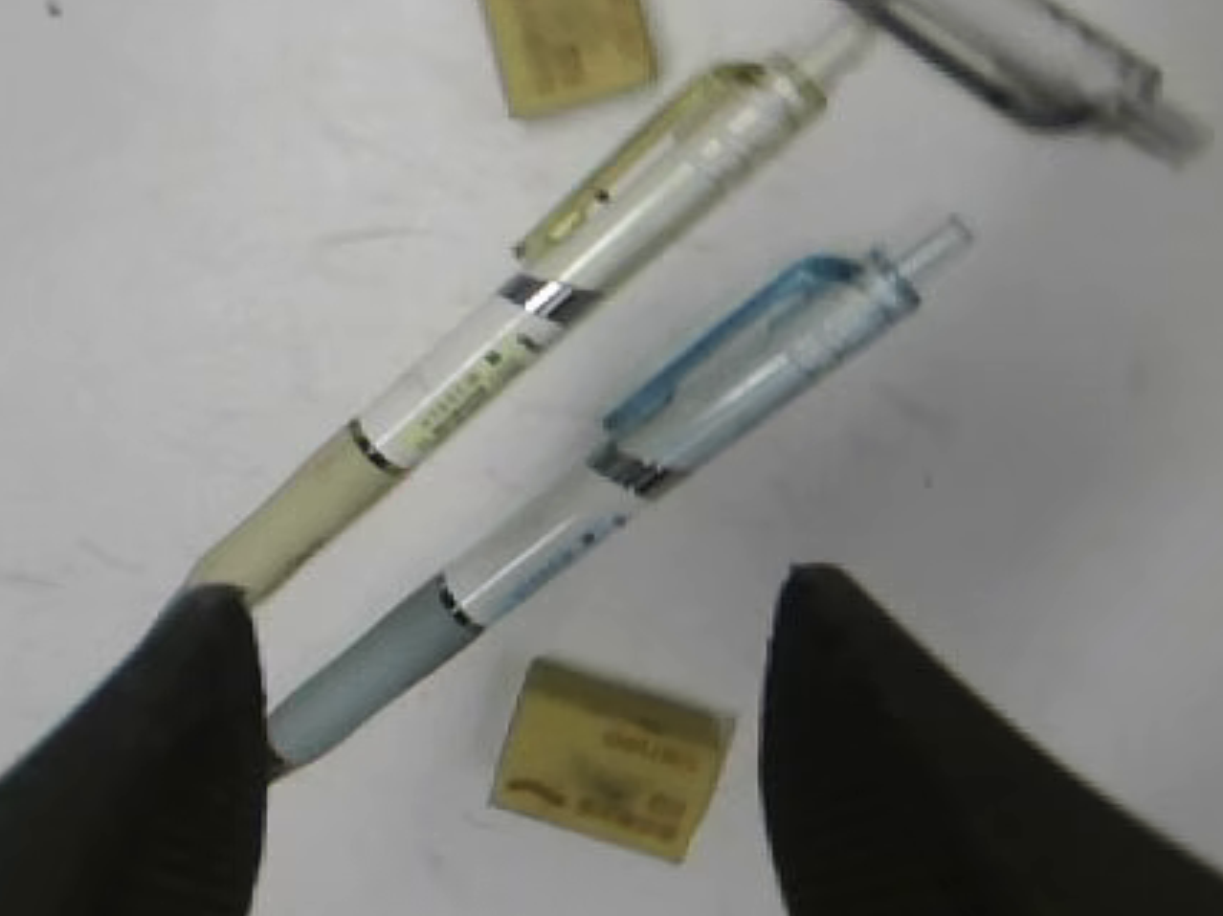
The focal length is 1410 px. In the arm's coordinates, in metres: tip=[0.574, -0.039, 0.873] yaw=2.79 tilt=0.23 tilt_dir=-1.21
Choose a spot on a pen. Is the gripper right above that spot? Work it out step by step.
Pen: at (1052, 70)
Where the gripper would land: (601, 398)
Offset right in the image ≈ 0.060 m
Offset up in the image ≈ 0.049 m
Image right, in the arm's axes = (cos(yaw), sin(yaw)) = (cos(2.79), sin(2.79)) = (-0.939, 0.344)
Image up, in the arm's axes = (-sin(yaw), cos(yaw)) = (-0.344, -0.939)
Move = offset right · image right + offset up · image up = 0.060 · (-0.939, 0.344) + 0.049 · (-0.344, -0.939) = (-0.073, -0.025) m
Goal = tip + move = (0.574, -0.039) + (-0.073, -0.025) = (0.501, -0.064) m
Length of the move = √((-0.073)² + (-0.025)²) = 0.077 m
Lined up (within 0.02 m)? 0.077 ≥ 0.02, so no
